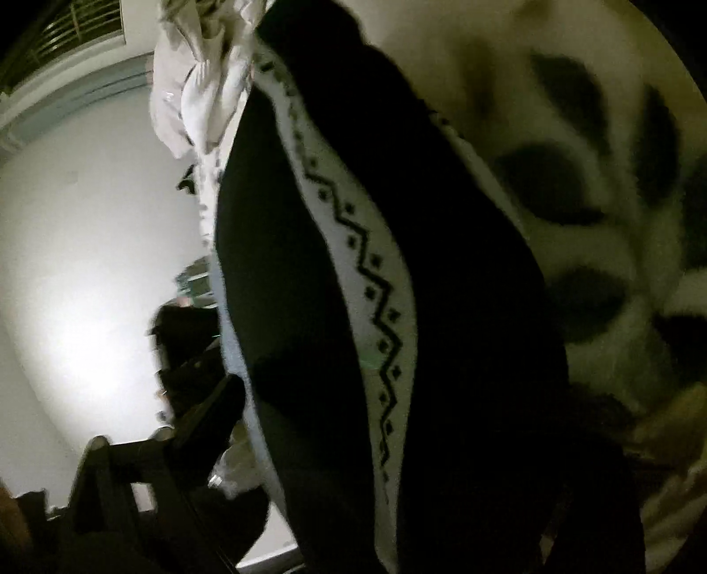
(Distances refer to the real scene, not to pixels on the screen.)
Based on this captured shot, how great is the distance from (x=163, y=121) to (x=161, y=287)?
5.651 ft

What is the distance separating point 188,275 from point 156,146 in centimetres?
114.4

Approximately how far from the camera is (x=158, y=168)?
1.55 meters

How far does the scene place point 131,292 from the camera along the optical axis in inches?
55.16

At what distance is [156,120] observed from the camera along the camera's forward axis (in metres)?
0.23

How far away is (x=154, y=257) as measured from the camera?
5.049 feet

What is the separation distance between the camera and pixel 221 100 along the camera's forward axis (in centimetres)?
21.5

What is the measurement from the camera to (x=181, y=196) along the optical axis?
5.576 ft

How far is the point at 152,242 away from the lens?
153.5 cm

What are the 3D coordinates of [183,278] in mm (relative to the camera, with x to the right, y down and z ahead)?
(-1194, -154, 1636)

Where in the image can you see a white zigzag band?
(371, 283)

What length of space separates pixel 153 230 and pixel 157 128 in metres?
1.77

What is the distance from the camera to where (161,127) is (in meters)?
0.25

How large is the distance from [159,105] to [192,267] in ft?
5.70

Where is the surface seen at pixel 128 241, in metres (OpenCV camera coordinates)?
(-1.587, -0.413, 1.405)
